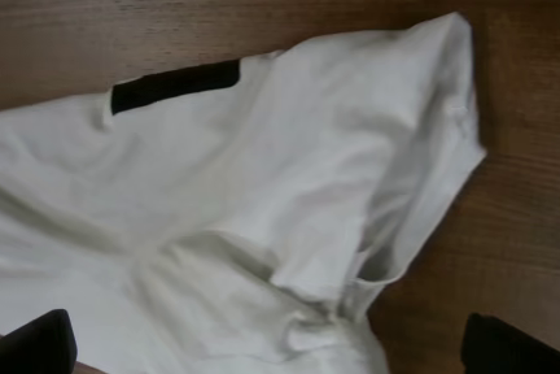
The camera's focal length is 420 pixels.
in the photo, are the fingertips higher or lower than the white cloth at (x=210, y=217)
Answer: lower
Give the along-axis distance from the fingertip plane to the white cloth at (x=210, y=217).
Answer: 0.151 meters
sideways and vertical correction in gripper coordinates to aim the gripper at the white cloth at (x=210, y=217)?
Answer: 0.042 meters left and 0.057 meters down
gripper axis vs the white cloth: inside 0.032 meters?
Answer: nope
